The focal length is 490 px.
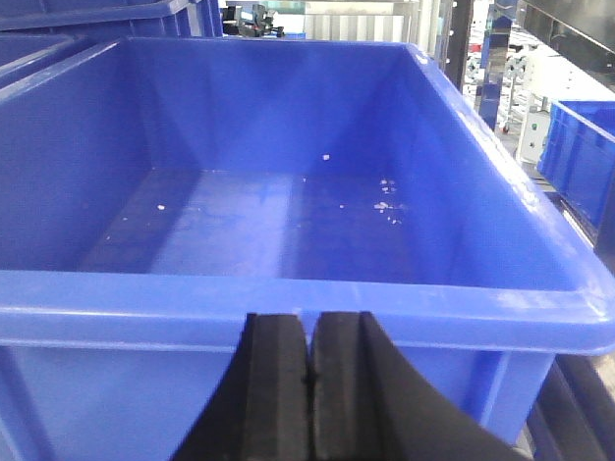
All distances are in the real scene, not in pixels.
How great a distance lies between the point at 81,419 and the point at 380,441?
0.493 ft

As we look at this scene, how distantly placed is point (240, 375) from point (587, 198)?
38.10 inches

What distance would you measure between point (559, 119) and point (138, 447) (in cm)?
102.1

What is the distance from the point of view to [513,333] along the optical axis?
0.157m

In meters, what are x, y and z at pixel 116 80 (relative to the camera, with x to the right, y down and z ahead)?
(-0.205, -0.161, 0.523)

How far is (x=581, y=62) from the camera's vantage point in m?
0.613

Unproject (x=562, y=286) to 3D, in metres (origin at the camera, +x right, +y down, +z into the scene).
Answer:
(0.100, 0.022, 0.193)

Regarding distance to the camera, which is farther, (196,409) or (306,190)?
(306,190)

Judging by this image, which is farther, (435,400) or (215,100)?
(215,100)

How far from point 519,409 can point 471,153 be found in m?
0.163

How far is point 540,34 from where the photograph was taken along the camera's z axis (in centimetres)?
74.4

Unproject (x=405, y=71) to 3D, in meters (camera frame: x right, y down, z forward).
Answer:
(0.107, -0.175, 0.531)

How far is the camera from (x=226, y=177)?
615 mm

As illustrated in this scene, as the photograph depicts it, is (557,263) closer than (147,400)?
No

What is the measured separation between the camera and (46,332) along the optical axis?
5.84 inches

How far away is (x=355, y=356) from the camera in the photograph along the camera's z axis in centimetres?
9.8

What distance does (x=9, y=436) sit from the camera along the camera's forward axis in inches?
7.42

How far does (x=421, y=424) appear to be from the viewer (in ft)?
0.256

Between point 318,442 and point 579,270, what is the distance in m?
0.153

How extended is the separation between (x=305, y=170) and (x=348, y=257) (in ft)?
0.629

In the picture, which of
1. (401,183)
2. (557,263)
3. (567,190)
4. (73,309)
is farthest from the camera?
(567,190)

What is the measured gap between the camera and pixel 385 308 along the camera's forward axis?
151mm

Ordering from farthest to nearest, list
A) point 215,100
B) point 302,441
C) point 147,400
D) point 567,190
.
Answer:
point 567,190
point 215,100
point 147,400
point 302,441
